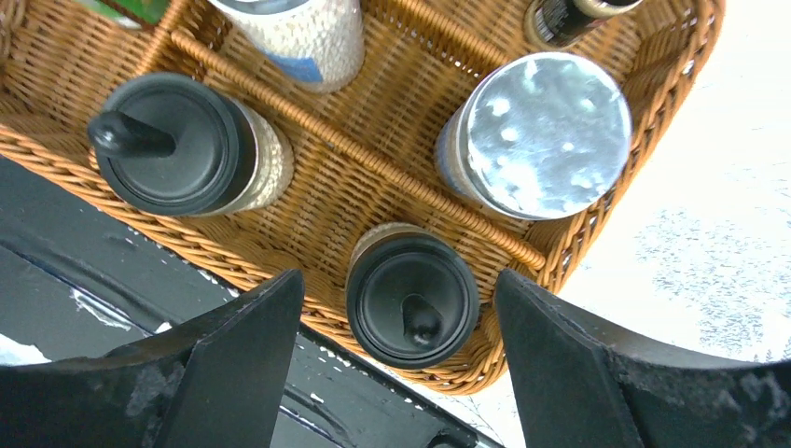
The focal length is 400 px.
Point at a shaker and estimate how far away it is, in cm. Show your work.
Location: (534, 142)
Endpoints: (477, 86), (604, 193)
Size in pixels = √((604 − 477)² + (193 − 86)²) = 166 px
Physical size ≈ 5.8 cm
Distance from the camera = focal length × physical size ÷ size in pixels = 400 × 5.8 ÷ 166 = 14.0 cm
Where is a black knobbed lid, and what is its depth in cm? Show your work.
Location: (172, 137)
Endpoints: (134, 204), (210, 90)
Size in pixels = √((210 − 134)² + (204 − 90)²) = 137 px
Physical size ≈ 6.0 cm
Distance from the camera = focal length × physical size ÷ size in pixels = 400 × 6.0 ÷ 137 = 17.5 cm
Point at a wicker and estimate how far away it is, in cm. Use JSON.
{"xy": [443, 55], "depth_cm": 26.6}
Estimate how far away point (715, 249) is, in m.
0.311
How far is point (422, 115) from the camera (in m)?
0.283
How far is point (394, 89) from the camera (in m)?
0.280
